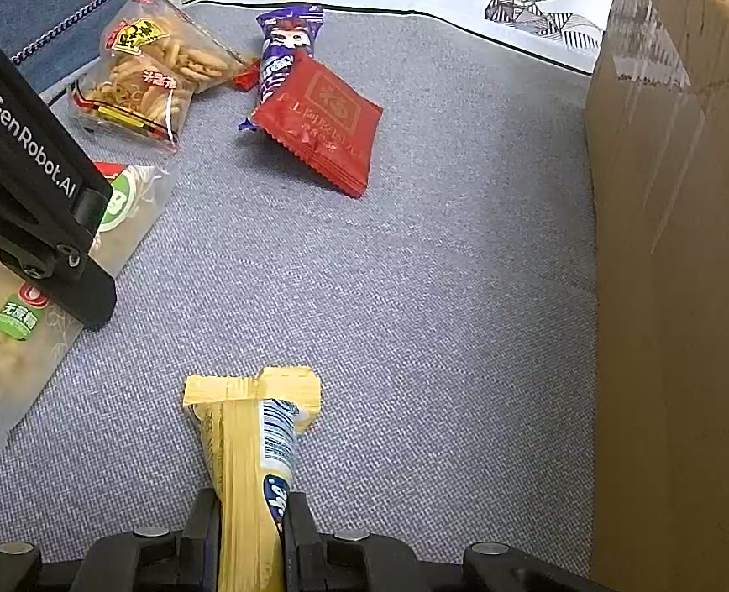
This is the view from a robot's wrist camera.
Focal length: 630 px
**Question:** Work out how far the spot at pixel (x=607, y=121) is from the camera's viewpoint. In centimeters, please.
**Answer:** 27.1cm

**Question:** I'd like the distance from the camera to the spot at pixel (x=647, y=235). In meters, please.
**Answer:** 0.188m

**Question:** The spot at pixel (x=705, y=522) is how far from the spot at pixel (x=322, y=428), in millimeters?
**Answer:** 117mm

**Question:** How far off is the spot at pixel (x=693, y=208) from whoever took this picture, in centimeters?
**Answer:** 15.0cm

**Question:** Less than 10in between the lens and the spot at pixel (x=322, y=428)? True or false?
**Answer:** True

